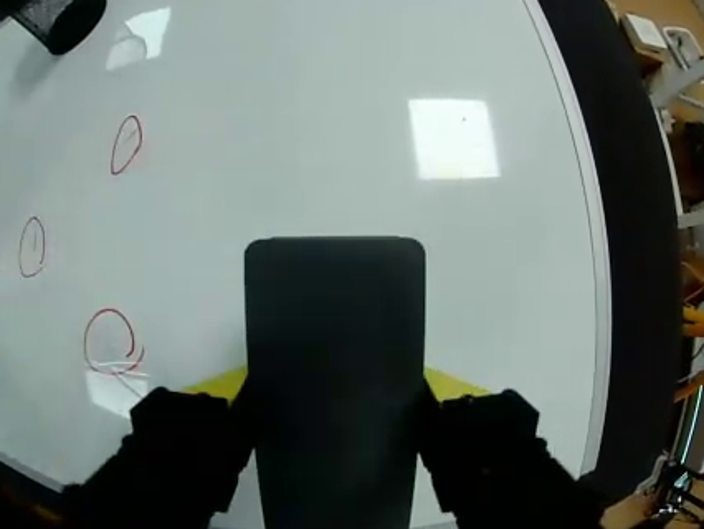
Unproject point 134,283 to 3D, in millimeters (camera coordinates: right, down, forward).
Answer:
(-146, 15, 202)

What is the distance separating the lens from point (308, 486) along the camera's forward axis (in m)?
0.09

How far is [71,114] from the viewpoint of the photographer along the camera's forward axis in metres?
0.20

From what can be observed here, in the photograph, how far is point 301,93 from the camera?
21.0cm

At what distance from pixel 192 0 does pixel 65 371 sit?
0.33 m

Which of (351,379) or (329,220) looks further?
(329,220)

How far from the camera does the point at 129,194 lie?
8.04 inches

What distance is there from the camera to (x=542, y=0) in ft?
0.72

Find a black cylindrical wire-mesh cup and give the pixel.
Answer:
(60, 14)

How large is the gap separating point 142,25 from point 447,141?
275 millimetres

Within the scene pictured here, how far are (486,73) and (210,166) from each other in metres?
0.21

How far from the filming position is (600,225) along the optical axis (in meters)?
0.21

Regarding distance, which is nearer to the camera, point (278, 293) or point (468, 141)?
point (278, 293)

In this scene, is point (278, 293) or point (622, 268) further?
point (622, 268)

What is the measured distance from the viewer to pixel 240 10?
21.2 centimetres

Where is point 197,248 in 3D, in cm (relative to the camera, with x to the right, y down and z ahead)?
(-9.7, -0.9, 20.4)

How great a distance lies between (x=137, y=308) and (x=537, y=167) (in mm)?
291

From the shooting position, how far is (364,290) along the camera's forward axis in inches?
3.84
